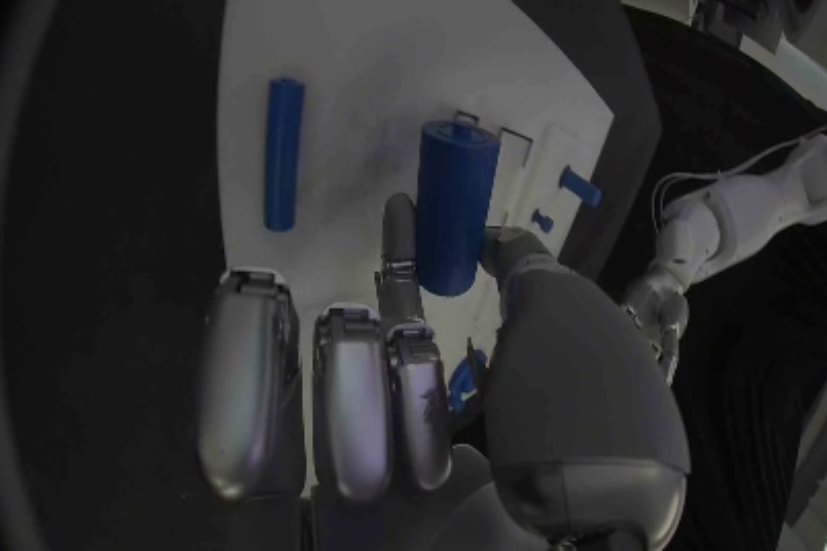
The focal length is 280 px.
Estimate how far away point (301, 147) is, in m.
0.11
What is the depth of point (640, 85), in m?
0.33
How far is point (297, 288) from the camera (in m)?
0.14
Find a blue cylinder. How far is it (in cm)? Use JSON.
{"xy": [284, 105], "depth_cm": 8.3}
